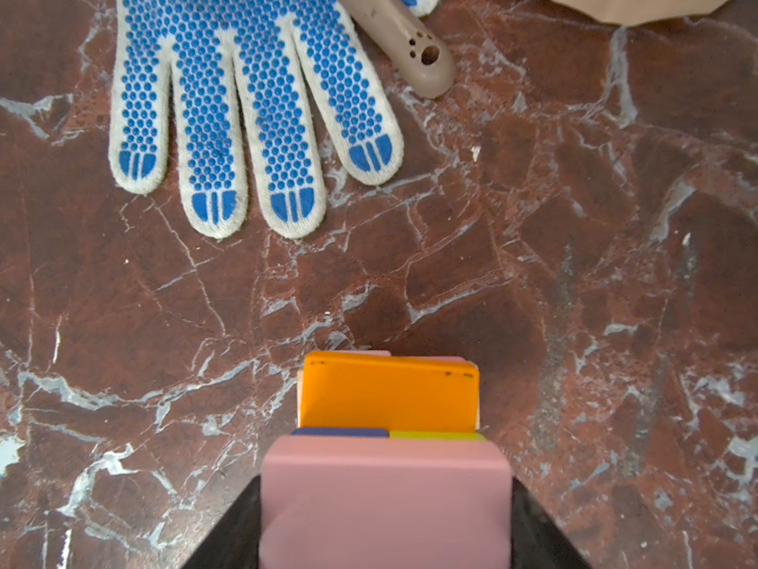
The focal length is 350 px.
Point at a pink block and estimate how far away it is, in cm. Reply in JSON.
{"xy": [384, 513], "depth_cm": 8.4}
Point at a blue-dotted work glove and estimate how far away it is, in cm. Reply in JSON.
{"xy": [235, 36], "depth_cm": 15.7}
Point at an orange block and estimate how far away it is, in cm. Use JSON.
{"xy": [360, 390], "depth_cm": 11.6}
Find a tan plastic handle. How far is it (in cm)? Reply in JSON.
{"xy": [418, 53], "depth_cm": 15.0}
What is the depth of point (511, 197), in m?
0.161
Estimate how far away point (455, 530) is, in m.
0.084
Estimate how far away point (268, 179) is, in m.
0.156
